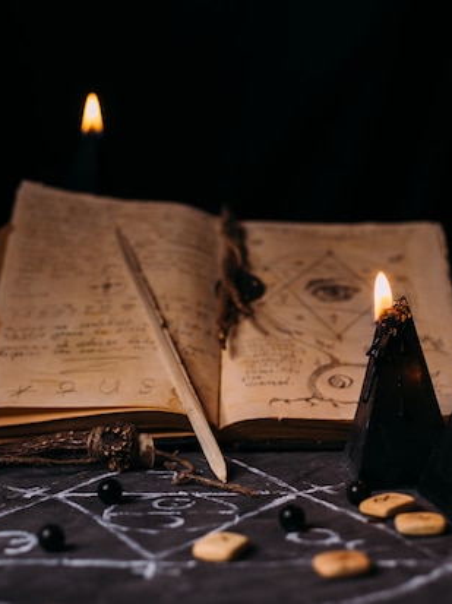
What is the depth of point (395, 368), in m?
0.605
